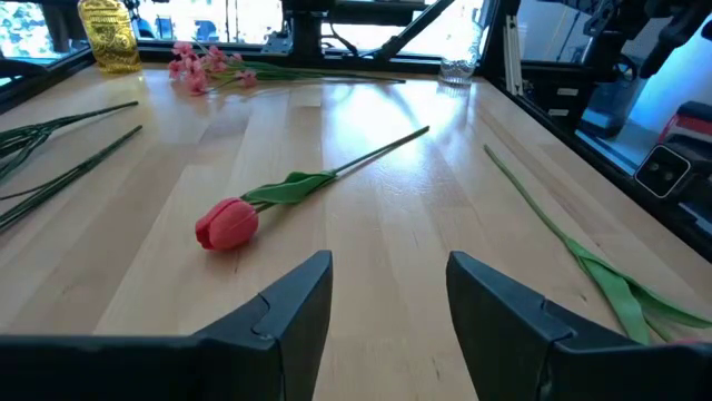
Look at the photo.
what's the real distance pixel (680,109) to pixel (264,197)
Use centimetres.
Approximately 315.6 centimetres
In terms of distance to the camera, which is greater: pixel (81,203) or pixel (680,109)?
Pixel (680,109)
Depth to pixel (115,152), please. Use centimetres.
Approximately 38.3 centimetres
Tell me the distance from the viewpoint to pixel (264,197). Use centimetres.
Approximately 30.5 centimetres
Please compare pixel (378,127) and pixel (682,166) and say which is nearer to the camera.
Pixel (682,166)
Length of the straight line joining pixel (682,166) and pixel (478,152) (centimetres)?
Approximately 19.8 centimetres
